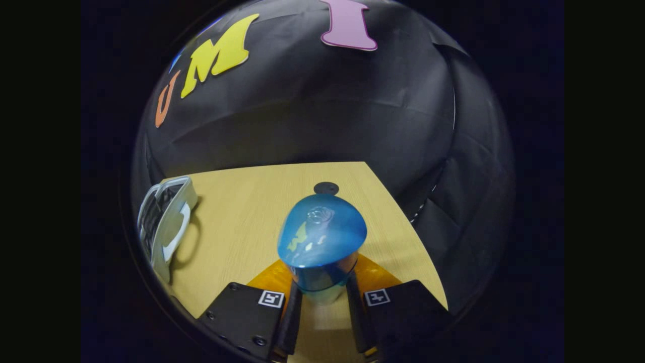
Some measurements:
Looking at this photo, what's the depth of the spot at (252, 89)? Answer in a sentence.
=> The camera is 32.0 centimeters from the spot at (252, 89).
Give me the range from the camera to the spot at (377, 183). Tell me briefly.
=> Maybe 36.1 centimeters.
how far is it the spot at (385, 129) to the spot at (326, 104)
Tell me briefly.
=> Best guess: 19.0 centimeters.
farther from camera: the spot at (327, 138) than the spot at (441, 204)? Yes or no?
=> no
